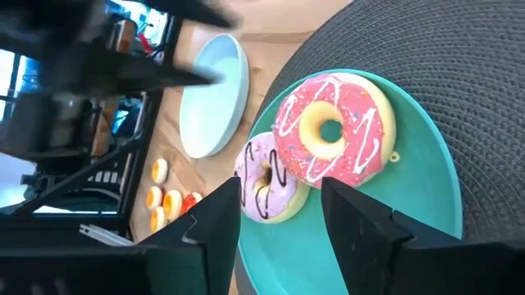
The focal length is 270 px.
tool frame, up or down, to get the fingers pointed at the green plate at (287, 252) down
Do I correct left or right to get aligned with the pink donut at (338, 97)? right
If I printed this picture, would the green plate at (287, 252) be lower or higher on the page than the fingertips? lower
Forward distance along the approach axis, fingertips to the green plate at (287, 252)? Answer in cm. 9.3
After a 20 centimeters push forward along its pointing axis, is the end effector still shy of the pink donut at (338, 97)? no
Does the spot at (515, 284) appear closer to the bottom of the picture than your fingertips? yes
